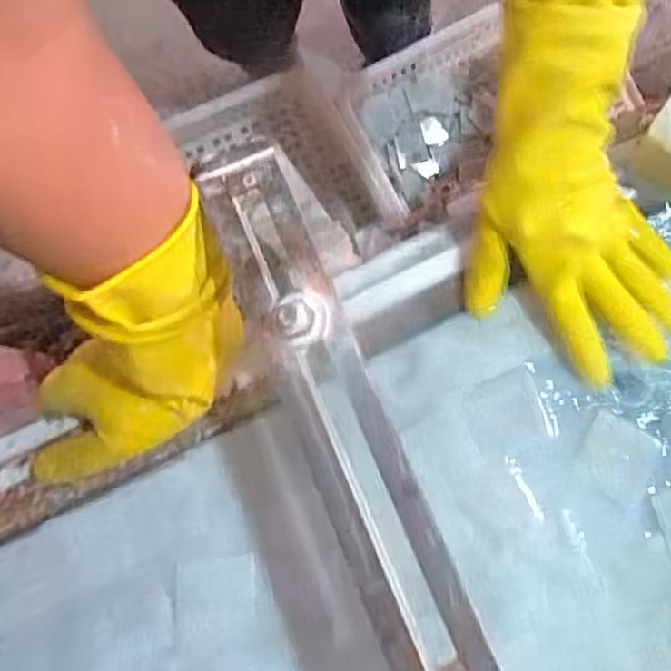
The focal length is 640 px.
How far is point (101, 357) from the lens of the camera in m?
0.480

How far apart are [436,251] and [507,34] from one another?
0.571 feet

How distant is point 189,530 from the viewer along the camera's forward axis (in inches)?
18.97

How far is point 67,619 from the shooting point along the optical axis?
49.3cm

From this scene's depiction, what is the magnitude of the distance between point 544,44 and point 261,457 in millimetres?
333

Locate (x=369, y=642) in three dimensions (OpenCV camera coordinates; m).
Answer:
(0.029, 0.189, 0.449)

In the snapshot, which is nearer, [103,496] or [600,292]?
[600,292]

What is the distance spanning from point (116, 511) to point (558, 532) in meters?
0.293

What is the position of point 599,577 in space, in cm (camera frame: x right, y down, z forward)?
(17.8, 15.8, 42.6)

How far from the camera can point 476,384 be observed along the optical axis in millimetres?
463

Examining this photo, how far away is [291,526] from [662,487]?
0.255m

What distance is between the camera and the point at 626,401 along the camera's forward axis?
1.450 ft

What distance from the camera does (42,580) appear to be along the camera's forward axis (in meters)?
0.497

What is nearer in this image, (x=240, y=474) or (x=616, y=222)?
(x=616, y=222)

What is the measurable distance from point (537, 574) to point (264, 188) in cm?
30.3

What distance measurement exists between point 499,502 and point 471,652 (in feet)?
0.437

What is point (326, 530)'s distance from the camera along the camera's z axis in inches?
18.26

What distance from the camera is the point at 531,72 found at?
0.370 meters

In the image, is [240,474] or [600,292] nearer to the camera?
[600,292]

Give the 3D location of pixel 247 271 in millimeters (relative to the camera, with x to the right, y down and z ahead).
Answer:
(-44, -39, 376)

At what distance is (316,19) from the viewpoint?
1262 millimetres
